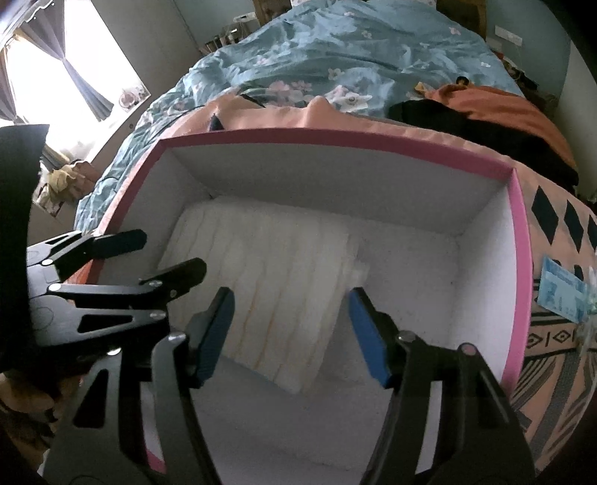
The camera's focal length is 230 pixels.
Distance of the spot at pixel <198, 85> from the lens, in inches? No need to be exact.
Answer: Maybe 29 inches.
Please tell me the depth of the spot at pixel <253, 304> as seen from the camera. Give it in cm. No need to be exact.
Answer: The spot at pixel <253, 304> sits about 18 centimetres away.
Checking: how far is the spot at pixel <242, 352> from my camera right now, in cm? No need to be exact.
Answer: Approximately 17 centimetres.
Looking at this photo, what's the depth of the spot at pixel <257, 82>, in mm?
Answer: The depth is 539 millimetres.
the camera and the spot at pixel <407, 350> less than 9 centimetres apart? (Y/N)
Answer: Y.
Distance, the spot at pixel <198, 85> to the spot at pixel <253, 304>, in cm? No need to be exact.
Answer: roughly 93 centimetres
